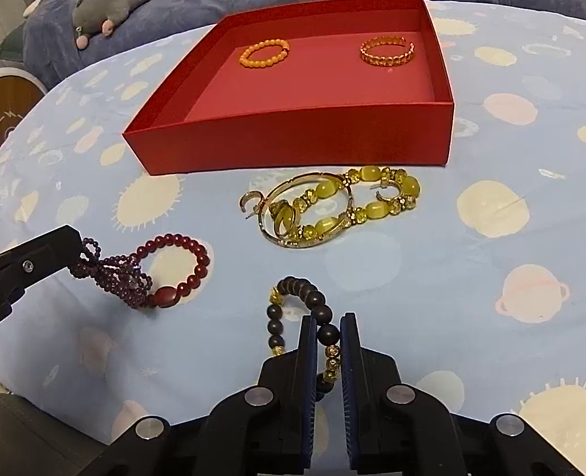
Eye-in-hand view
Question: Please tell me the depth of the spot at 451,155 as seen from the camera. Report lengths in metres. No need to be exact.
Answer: 0.22 metres

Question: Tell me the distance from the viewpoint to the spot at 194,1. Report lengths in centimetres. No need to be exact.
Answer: 88 centimetres

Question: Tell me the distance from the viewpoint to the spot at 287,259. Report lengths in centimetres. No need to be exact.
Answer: 21 centimetres

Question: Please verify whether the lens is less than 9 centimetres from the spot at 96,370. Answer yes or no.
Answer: No

